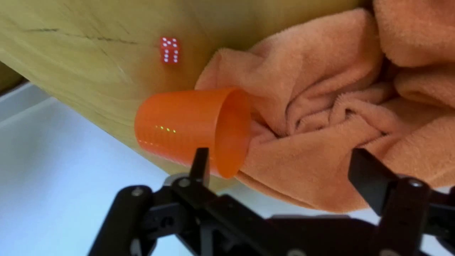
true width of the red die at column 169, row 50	1.5 cm
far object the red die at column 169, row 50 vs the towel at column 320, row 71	the towel
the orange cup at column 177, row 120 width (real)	6.2 cm
